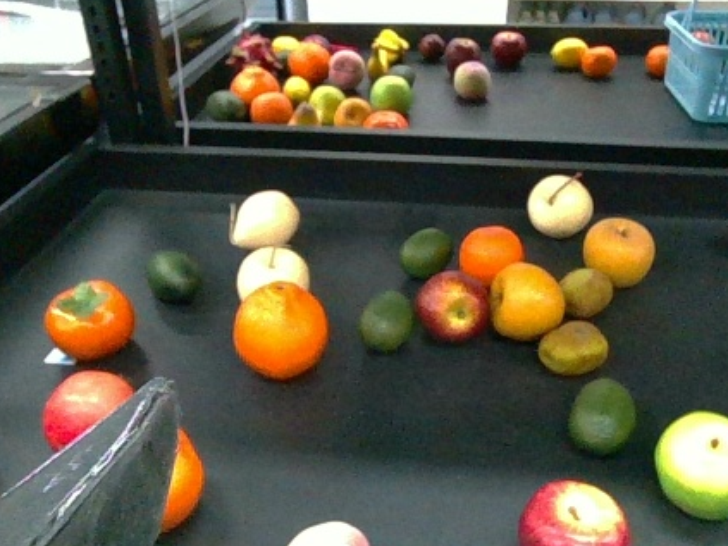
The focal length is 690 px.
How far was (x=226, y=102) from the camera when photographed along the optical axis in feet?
4.559

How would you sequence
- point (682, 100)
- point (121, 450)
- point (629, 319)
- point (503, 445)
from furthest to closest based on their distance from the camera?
point (682, 100)
point (629, 319)
point (503, 445)
point (121, 450)

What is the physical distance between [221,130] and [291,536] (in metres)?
0.777

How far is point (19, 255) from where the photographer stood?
0.920m

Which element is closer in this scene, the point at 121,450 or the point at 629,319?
the point at 121,450

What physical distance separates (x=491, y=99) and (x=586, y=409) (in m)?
1.064

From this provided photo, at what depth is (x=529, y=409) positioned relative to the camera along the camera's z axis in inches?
26.83

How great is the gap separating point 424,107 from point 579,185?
61.2 centimetres

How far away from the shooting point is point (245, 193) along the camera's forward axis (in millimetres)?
1088

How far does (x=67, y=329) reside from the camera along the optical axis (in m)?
0.721

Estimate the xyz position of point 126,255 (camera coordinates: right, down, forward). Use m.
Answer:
(-0.321, -0.024, 0.944)

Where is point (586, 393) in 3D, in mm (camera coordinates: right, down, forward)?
(213, 115, 649)

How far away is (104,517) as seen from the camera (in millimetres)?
81

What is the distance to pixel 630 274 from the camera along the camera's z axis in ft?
2.811

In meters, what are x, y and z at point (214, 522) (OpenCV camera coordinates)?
(-0.125, 0.209, 0.586)

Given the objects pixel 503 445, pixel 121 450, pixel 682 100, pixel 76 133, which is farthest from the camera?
pixel 682 100

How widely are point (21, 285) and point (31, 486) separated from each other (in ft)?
2.986

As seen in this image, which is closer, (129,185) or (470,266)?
(470,266)

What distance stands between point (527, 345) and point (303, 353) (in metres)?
0.252

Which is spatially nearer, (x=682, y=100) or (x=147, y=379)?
(x=147, y=379)

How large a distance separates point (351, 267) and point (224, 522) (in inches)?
15.81

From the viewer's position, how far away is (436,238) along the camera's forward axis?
883 millimetres

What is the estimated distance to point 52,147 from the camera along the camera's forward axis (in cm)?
101.1
